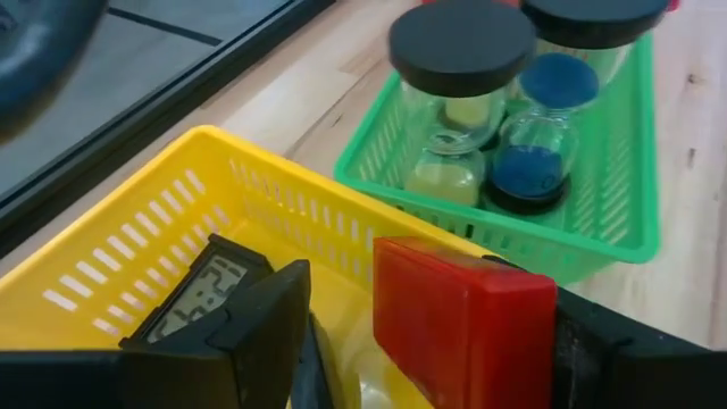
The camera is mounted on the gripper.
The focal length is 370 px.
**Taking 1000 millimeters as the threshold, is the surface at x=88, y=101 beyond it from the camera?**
Yep

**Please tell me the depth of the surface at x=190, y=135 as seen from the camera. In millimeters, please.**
About 171 millimeters

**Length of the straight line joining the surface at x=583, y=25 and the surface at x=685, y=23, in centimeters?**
About 26.5 centimeters

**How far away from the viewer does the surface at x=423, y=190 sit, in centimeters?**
About 16.2 centimeters

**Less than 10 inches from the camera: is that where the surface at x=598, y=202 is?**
Yep

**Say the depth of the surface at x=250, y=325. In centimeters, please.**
About 6.5 centimeters

